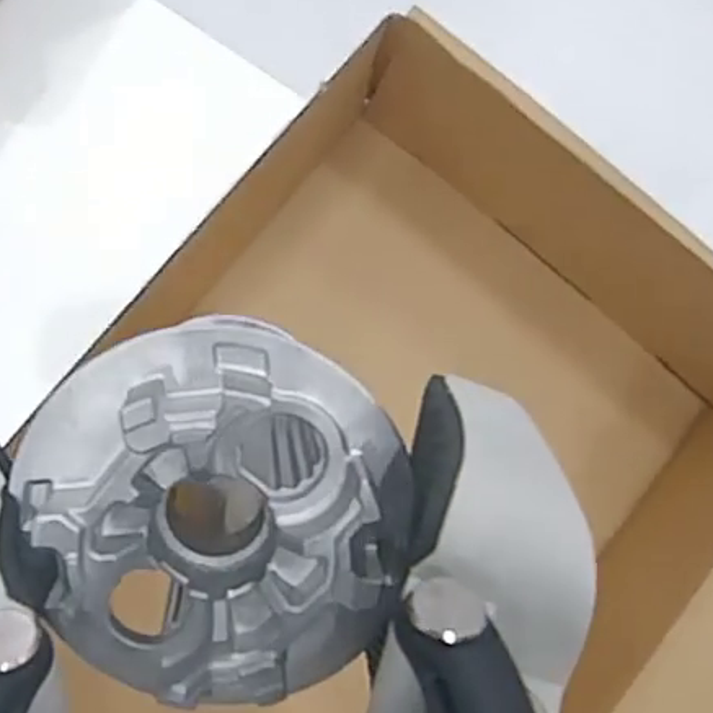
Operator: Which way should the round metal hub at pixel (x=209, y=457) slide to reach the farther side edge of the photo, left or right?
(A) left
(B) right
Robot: B
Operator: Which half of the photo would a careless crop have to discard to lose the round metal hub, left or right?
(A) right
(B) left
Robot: B
